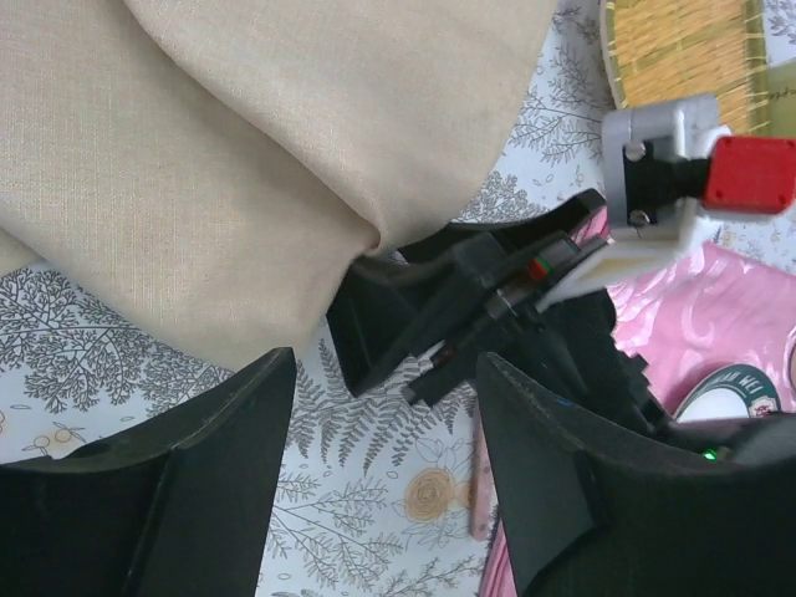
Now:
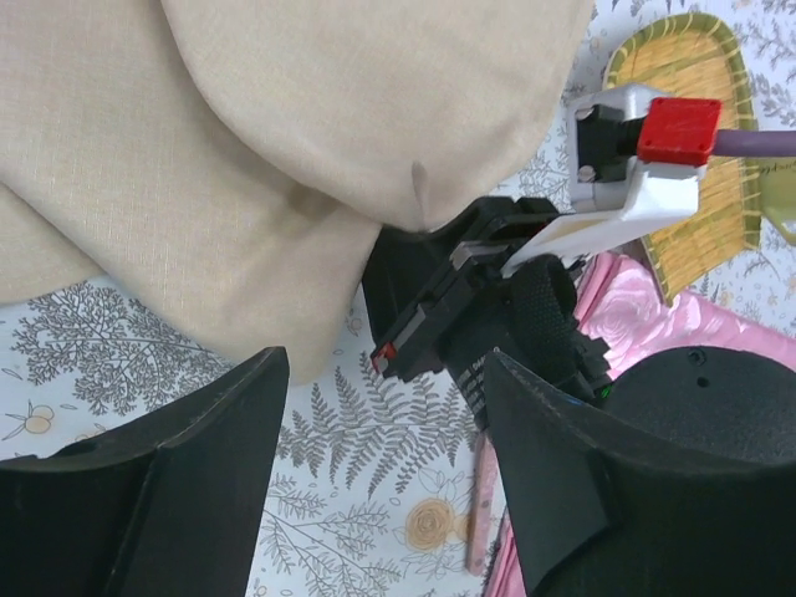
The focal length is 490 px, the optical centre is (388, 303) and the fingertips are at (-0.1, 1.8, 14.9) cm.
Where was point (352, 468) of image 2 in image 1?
[345, 445]
